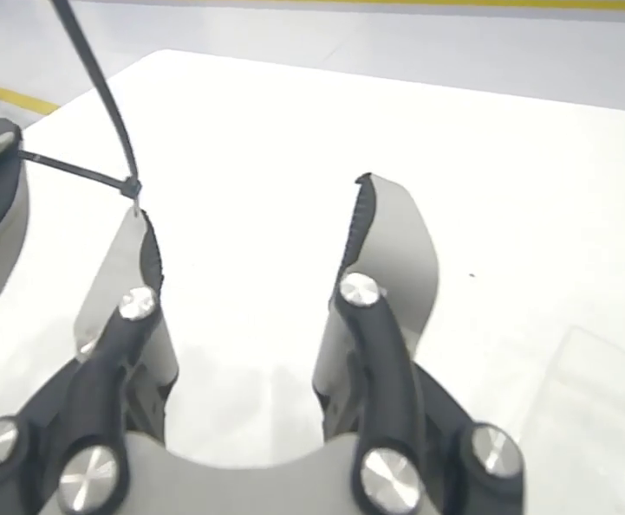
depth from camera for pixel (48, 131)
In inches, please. 18.1 inches
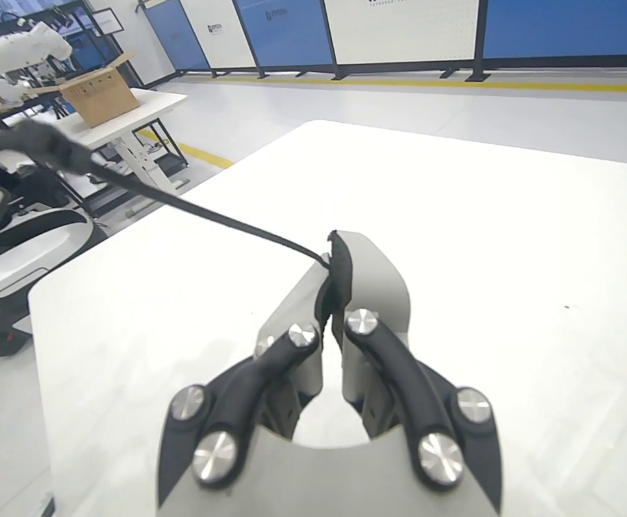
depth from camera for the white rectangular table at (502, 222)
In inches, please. 11.5 inches
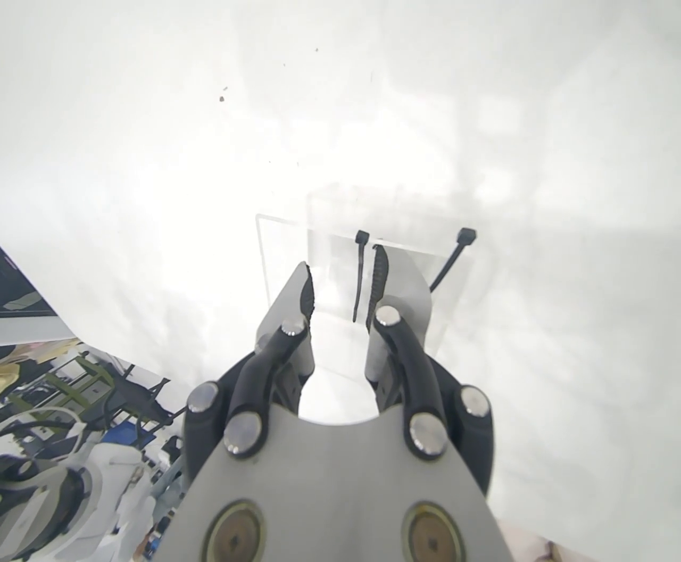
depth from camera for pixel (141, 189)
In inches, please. 7.5 inches
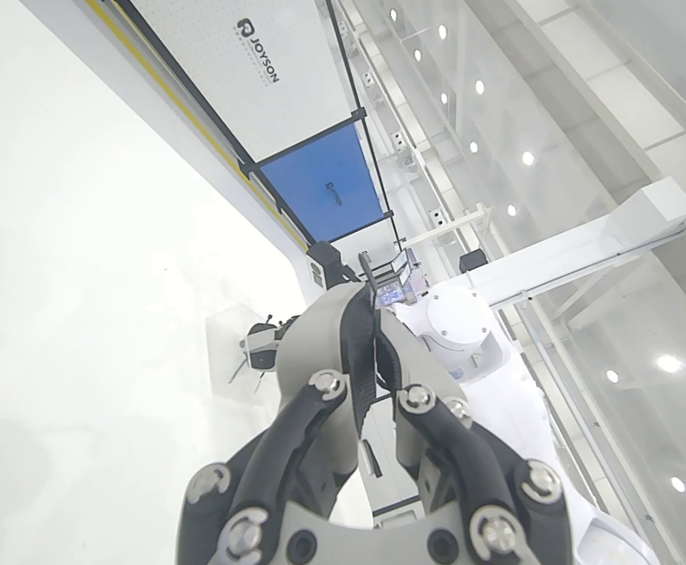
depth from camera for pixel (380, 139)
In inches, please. 215.0 inches
